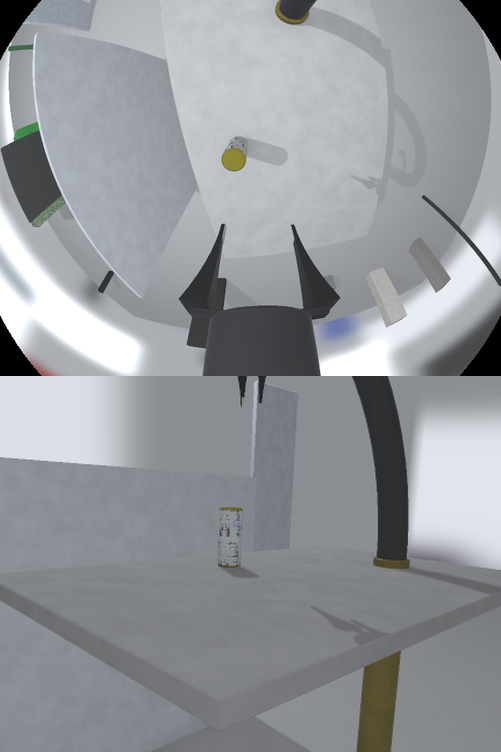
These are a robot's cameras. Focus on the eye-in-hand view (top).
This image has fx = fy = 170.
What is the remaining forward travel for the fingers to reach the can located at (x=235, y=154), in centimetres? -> 21.8 centimetres
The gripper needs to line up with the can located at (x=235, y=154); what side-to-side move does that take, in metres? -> 0.041 metres to the left
